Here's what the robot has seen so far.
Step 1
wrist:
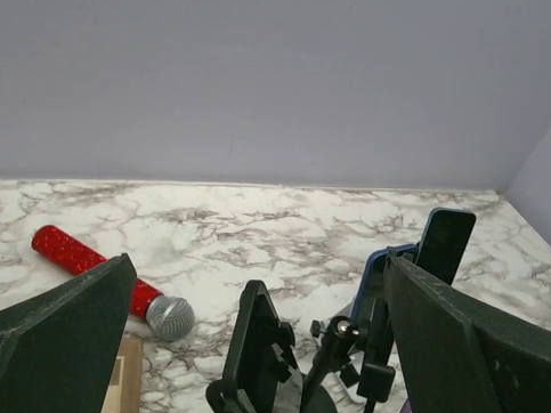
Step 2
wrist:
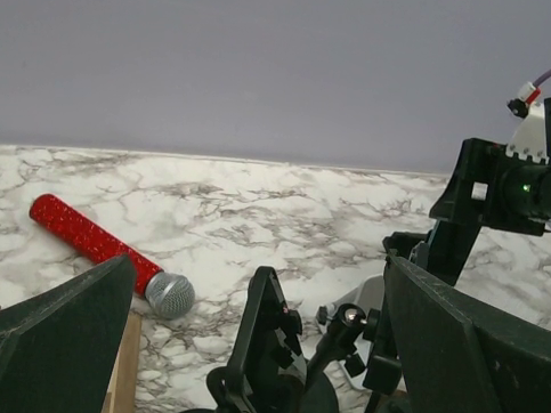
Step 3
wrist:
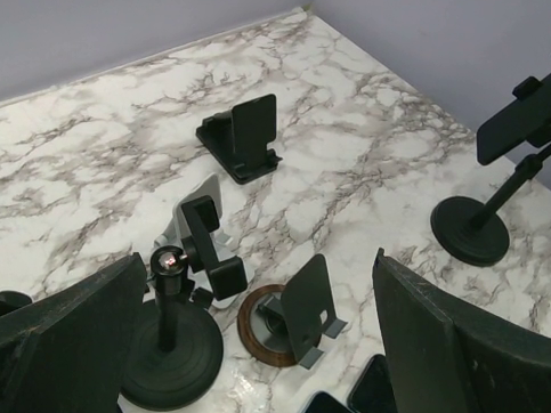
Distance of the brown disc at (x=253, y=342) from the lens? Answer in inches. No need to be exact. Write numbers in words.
Eighteen inches
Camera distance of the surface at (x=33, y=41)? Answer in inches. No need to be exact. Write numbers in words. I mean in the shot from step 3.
Twenty-three inches
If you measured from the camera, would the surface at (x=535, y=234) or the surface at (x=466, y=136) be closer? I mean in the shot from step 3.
The surface at (x=535, y=234)
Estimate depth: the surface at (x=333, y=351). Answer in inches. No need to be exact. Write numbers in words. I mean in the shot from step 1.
Fifteen inches
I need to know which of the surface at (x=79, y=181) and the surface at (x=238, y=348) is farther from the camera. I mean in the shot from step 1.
The surface at (x=79, y=181)
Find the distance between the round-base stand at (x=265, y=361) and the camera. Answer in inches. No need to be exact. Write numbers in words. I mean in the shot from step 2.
Ten inches
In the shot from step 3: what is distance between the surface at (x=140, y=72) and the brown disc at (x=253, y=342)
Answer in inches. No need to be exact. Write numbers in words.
Eighteen inches
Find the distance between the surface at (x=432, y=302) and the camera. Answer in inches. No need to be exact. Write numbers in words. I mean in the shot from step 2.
Four inches
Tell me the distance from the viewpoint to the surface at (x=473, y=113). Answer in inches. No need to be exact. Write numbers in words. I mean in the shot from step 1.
Thirty-four inches
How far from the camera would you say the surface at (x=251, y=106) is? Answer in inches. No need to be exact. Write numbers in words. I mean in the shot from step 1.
Twenty-eight inches
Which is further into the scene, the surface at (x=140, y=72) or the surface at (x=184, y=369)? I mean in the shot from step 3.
The surface at (x=140, y=72)
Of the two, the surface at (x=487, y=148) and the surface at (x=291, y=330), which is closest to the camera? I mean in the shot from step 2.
The surface at (x=291, y=330)
